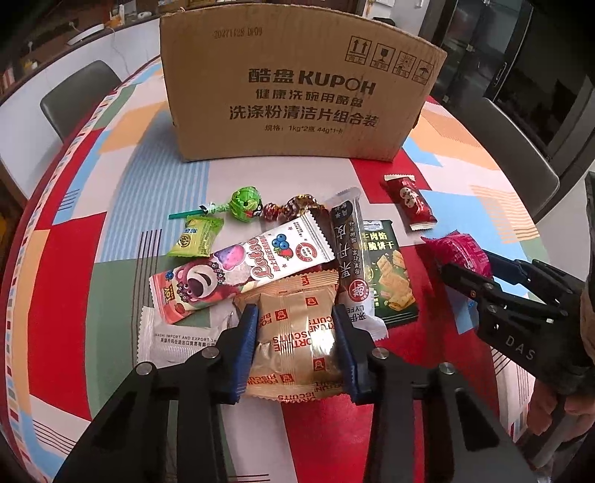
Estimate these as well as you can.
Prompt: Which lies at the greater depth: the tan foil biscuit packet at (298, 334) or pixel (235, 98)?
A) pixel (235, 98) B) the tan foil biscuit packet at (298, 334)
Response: A) pixel (235, 98)

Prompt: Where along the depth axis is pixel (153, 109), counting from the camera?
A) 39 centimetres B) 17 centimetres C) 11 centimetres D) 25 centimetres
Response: D) 25 centimetres

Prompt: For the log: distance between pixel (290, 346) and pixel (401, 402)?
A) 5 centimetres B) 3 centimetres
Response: A) 5 centimetres

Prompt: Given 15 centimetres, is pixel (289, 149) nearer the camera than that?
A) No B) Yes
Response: A) No

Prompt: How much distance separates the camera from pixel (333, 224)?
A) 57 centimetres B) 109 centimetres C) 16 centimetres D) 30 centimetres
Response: C) 16 centimetres

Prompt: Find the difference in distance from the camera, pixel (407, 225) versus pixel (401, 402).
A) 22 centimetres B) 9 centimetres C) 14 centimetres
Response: C) 14 centimetres

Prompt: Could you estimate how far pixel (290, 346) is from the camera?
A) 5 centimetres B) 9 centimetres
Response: B) 9 centimetres

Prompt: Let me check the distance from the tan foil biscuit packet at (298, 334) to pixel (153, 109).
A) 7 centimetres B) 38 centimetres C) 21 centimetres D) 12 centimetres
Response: B) 38 centimetres

